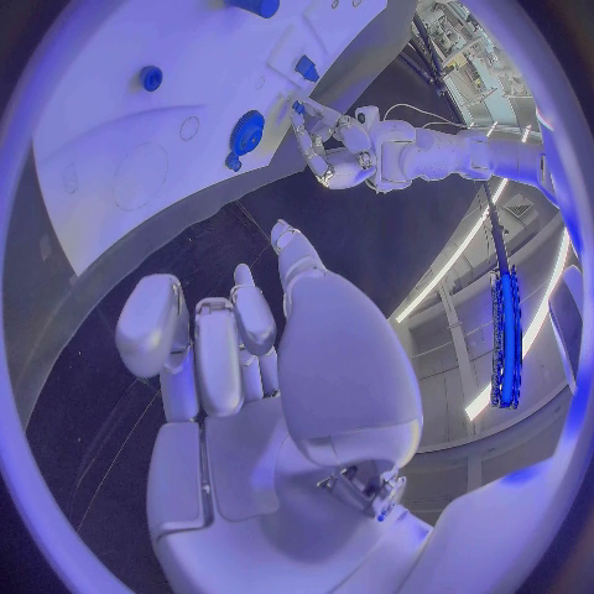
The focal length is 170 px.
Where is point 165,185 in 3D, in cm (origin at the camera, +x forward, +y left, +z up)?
(15.0, 15.2, 10.8)

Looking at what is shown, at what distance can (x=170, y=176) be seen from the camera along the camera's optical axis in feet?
0.489

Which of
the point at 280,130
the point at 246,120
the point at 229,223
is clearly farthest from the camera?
the point at 229,223

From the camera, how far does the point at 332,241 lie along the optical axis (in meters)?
0.871

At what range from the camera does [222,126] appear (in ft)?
0.524

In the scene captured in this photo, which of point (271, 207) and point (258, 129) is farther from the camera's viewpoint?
point (271, 207)

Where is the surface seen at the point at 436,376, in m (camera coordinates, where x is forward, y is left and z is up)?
(1.707, -2.025, -0.904)

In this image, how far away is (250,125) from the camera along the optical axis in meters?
0.183

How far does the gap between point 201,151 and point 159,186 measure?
64 millimetres

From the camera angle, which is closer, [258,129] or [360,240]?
[258,129]

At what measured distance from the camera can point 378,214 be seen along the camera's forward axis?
753 millimetres

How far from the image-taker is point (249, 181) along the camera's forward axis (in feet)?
1.112

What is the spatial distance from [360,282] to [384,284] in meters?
0.156

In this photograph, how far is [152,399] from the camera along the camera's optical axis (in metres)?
0.491

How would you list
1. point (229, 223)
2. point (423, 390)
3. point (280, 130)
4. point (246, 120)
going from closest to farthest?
1. point (246, 120)
2. point (280, 130)
3. point (229, 223)
4. point (423, 390)

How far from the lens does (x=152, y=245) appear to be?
0.196 meters

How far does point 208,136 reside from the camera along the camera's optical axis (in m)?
0.155

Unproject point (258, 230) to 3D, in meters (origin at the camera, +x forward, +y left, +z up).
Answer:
(0.866, 0.181, 0.283)

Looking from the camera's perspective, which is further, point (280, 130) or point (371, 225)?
point (371, 225)

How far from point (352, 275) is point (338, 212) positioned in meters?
0.315

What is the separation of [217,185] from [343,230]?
717 millimetres

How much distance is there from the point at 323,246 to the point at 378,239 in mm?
304

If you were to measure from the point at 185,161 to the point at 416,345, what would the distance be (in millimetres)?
3067
